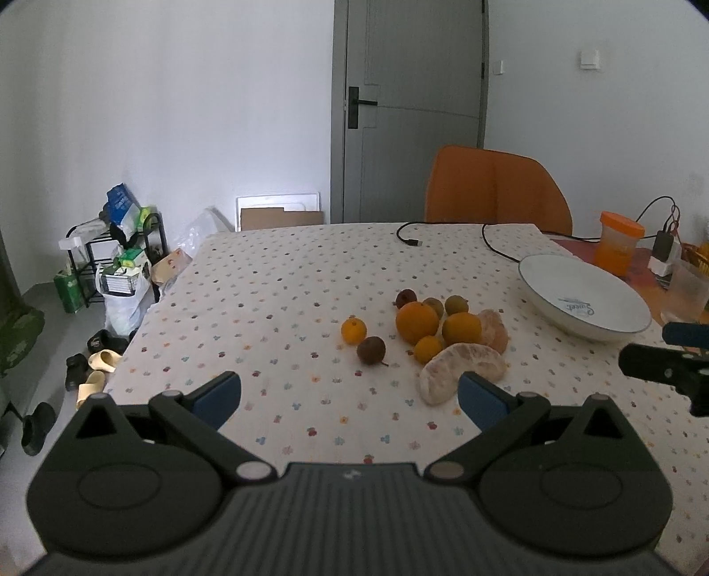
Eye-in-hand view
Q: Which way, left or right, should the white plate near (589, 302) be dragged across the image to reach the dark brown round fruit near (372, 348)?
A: left
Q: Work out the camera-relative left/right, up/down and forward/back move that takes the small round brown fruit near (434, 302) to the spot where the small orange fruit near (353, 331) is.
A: left by 8.6cm, down by 2.6cm, back by 3.5cm
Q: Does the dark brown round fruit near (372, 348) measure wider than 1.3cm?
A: yep
